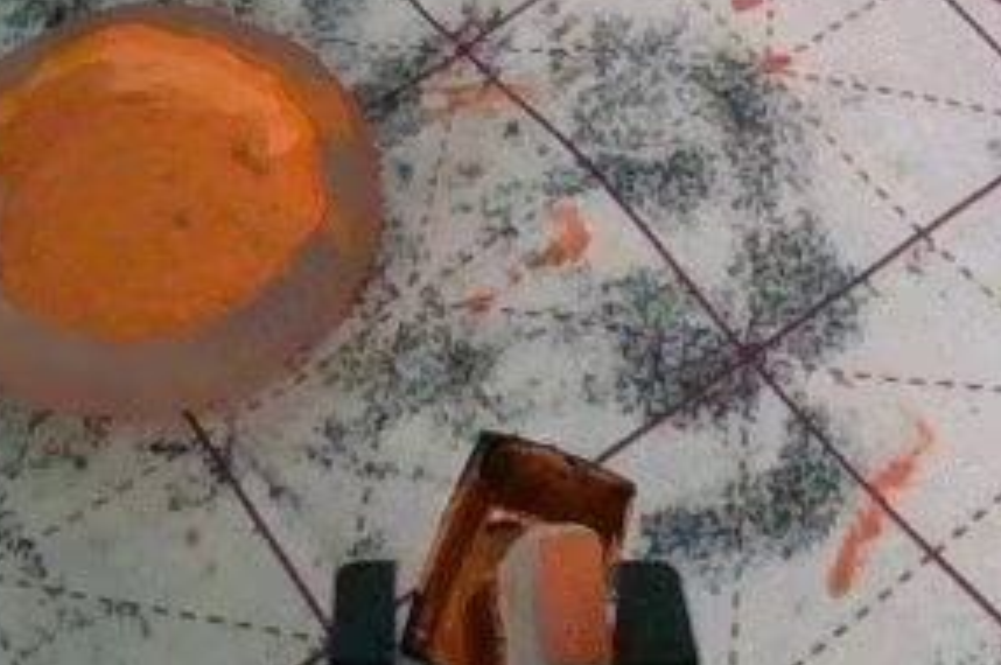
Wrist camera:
[INFO] the orange ink @ (x=152, y=155) width across: 7cm.
[INFO] the orange ink @ (x=152, y=155) z-depth: 29cm.
